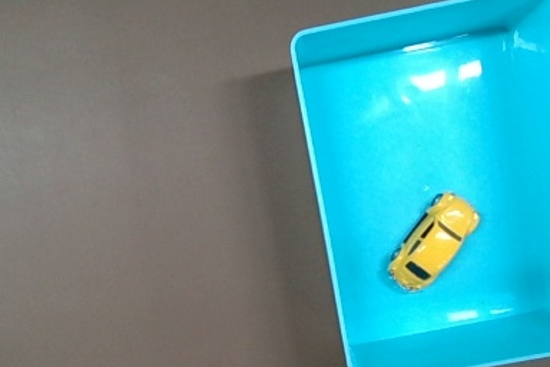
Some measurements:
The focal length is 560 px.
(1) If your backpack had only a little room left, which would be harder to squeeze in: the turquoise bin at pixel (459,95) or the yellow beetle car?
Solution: The turquoise bin
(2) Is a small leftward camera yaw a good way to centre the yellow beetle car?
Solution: No
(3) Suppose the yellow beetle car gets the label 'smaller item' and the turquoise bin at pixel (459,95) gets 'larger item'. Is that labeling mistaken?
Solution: No
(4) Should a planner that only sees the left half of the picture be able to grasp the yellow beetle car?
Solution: No
